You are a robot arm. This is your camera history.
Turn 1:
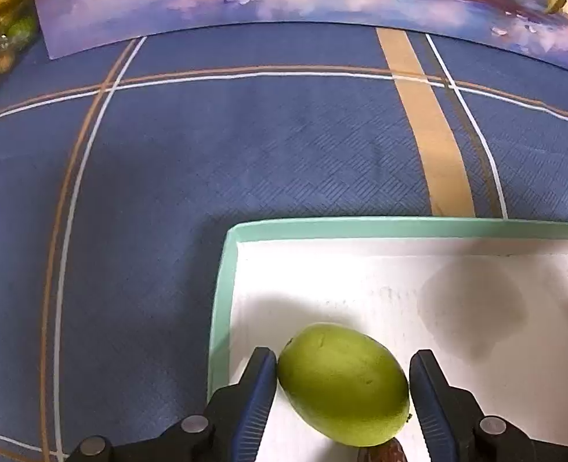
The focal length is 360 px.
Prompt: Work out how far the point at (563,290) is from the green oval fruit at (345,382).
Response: ~14.5 cm

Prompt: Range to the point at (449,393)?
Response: ~7.8 cm

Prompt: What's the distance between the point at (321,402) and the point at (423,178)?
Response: ~12.6 cm

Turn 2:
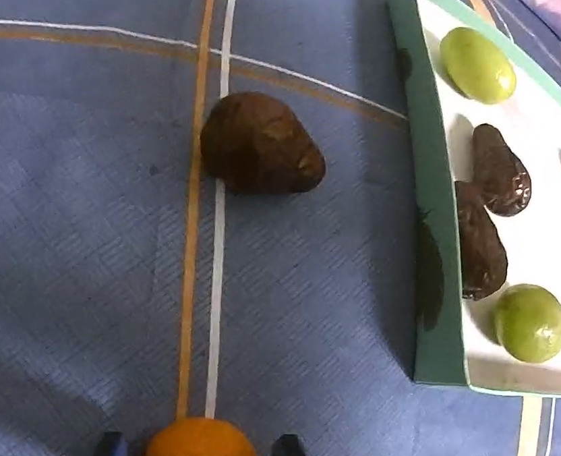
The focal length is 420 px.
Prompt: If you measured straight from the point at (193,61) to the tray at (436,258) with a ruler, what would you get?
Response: ~12.5 cm

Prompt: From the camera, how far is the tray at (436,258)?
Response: ~16.4 cm

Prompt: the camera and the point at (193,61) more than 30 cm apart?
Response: No

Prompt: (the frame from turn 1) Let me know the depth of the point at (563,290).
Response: ~15.1 cm

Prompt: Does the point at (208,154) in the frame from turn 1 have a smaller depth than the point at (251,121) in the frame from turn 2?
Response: No

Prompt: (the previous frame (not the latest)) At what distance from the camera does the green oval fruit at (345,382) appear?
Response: ~10.2 cm

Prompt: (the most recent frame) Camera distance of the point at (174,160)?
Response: ~14.3 cm

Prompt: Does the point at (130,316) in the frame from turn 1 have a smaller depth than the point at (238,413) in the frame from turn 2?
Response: No

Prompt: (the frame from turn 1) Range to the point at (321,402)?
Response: ~10.3 cm

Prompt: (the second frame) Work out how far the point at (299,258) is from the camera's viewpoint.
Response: ~15.3 cm

